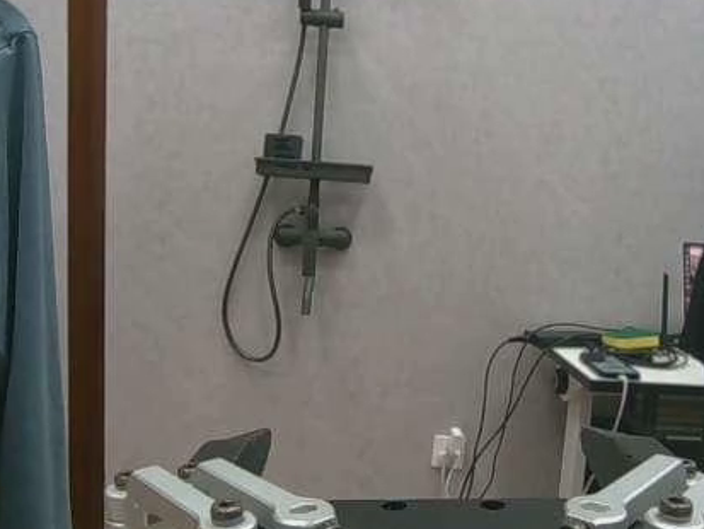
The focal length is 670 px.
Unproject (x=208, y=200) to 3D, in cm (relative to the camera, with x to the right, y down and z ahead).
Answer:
(-36.4, -16.2, 175.2)

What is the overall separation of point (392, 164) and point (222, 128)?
441mm

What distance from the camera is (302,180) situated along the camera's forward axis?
174.0 cm

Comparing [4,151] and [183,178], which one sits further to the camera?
[183,178]

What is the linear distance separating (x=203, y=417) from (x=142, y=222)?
0.54 m

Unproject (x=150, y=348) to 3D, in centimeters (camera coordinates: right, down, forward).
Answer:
(-52.5, 22.3, 178.9)

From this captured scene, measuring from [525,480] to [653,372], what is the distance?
627 mm

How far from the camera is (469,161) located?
1738mm

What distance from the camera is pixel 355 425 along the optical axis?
5.916ft

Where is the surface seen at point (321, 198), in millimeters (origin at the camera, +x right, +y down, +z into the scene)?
(-77, -168, 1752)

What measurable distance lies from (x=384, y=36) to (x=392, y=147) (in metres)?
0.28

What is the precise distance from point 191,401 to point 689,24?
5.355ft

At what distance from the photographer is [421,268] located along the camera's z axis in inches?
69.45

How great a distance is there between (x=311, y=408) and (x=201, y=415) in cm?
29.0

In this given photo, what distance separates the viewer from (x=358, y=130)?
68.29 inches

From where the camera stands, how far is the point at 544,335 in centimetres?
152.9

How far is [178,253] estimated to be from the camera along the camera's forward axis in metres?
1.76

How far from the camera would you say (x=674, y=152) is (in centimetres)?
173.0

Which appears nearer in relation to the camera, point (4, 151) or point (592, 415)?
point (4, 151)

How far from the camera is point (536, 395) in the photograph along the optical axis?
177.5 cm
